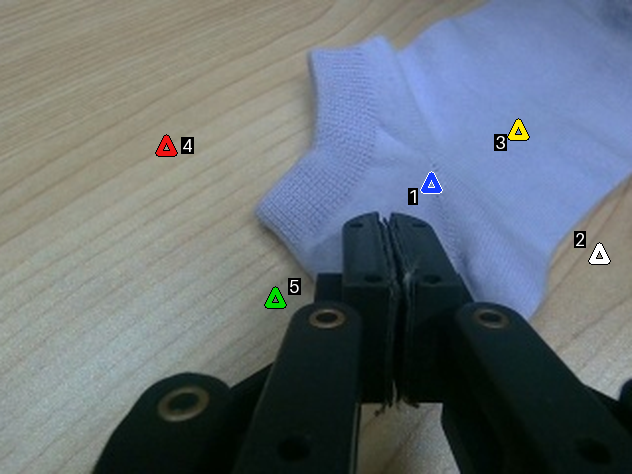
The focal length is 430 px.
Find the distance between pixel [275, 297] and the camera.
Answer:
11.1 cm
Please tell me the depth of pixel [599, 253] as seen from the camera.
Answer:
11.6 cm
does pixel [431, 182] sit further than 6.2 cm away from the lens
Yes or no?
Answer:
yes
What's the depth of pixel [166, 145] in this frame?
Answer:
13.2 cm
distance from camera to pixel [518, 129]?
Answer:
13.2 cm
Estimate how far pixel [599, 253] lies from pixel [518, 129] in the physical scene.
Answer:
4.5 cm
